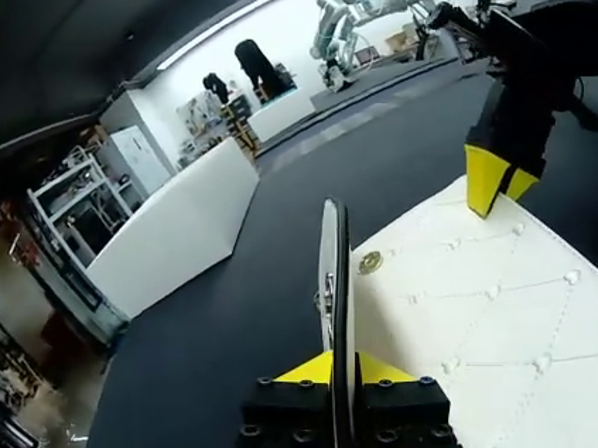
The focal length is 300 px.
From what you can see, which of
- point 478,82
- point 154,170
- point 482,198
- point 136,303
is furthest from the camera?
point 154,170

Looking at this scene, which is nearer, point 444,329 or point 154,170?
point 444,329

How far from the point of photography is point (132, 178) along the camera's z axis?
4209 mm

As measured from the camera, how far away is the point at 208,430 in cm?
21.2

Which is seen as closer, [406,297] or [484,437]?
[484,437]

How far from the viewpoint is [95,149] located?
12.931ft

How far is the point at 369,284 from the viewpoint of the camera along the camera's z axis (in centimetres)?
18.6

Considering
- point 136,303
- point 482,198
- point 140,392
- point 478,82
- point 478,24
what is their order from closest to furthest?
point 478,24
point 482,198
point 140,392
point 136,303
point 478,82

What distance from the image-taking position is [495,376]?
0.093 metres

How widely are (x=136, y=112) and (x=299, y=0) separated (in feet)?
11.611

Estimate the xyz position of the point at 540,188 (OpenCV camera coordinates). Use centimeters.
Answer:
(22.9, -4.0, 21.8)

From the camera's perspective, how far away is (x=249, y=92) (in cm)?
500.6

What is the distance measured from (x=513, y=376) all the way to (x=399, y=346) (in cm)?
6.3

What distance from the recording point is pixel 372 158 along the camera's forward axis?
19.90 inches

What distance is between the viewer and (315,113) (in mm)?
1377

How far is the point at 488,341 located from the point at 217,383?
249 mm

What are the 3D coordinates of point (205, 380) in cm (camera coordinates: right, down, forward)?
(-10.3, 15.9, 27.2)

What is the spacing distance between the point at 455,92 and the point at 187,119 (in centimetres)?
553.7

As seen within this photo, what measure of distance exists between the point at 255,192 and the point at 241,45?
4.068 m

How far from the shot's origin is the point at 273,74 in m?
4.260

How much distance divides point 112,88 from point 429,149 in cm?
607.8

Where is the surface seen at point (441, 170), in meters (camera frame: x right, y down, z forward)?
(0.179, -0.072, 0.347)

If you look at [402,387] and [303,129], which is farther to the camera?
[303,129]
